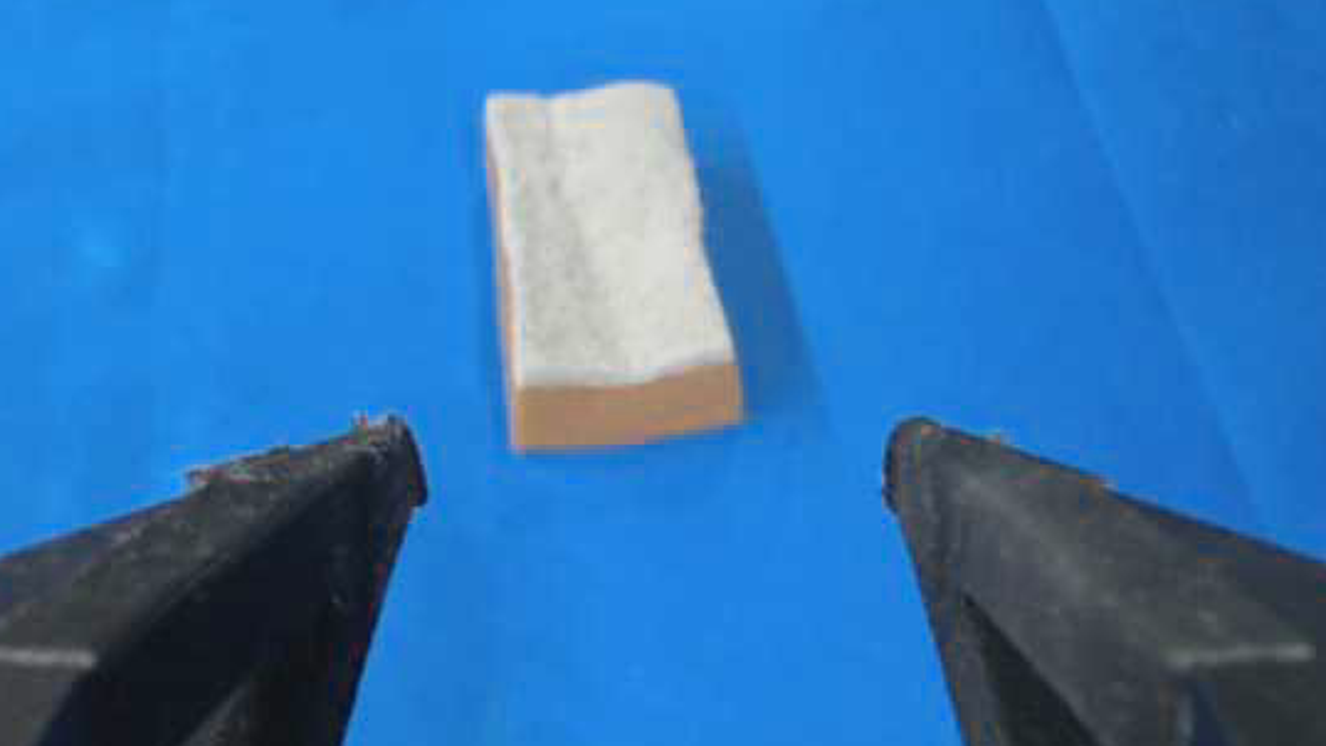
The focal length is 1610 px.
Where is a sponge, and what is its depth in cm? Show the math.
Position in the image: (611, 310)
Opposite edges: (497, 275), (704, 255)
Apparent size = sqrt((704 - 497)**2 + (275 - 255)**2) = 208 px
True size ~ 5.4 cm
Distance = focal length * true size / apparent size = 1610 * 5.4 / 208 = 41.8 cm
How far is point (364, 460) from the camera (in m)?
0.142
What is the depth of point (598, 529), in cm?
39.7
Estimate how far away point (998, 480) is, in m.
0.125
